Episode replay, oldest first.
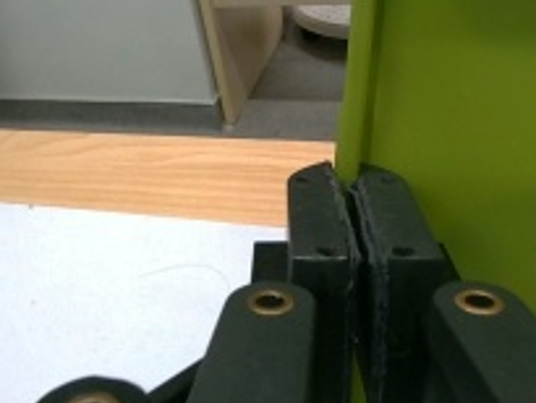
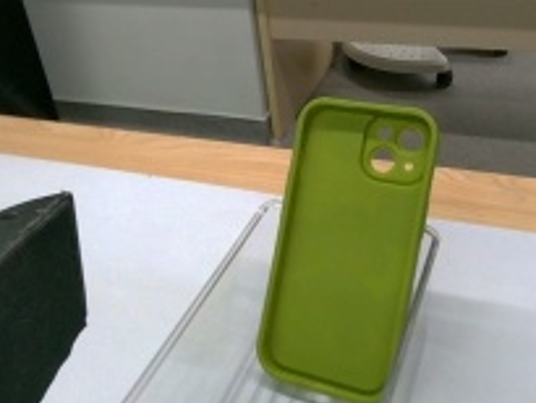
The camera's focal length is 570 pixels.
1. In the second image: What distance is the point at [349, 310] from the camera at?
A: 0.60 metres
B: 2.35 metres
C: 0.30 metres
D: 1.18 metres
C
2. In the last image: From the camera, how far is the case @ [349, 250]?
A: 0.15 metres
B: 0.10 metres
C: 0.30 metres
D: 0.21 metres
C
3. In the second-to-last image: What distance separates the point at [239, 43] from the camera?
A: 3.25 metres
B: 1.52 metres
B
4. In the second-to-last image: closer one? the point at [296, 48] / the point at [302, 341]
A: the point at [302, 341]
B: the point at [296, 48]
A
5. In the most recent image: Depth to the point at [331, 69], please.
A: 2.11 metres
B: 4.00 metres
A
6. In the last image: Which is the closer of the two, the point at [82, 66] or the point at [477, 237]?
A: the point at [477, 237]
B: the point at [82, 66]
A
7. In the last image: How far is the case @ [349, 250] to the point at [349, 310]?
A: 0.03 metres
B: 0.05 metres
A
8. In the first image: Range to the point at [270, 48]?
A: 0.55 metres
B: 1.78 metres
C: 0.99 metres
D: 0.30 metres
B
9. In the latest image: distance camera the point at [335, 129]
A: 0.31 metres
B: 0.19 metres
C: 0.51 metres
A
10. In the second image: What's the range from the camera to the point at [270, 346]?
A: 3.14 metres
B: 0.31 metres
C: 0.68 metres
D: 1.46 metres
B
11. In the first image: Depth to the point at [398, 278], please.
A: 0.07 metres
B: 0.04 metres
A
